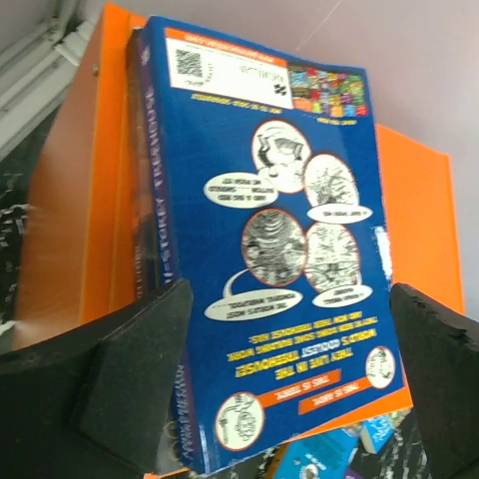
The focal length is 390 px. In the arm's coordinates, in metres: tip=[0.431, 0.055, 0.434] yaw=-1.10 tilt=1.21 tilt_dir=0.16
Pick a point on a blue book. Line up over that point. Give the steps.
Blue book: at (274, 249)
Spot straight below the gripper: (242, 299)
Offset right in the image ≈ 0.016 m
Offset up in the image ≈ 0.025 m
Image right, in the arm's axes = (cos(yaw), sin(yaw)) = (cos(-1.10), sin(-1.10)) = (0.454, -0.891)
Image up, in the arm's axes = (-sin(yaw), cos(yaw)) = (0.891, 0.454)
Move = offset right × image right + offset up × image up = 0.016 × (0.454, -0.891) + 0.025 × (0.891, 0.454) = (0.030, -0.003) m
New position = tip + move = (0.431, 0.055) + (0.030, -0.003) = (0.461, 0.052) m
Distance to move = √(0.030² + (-0.003)²) = 0.030 m
Already lined up (within 0.02 m)? 0.030 ≥ 0.02, so no
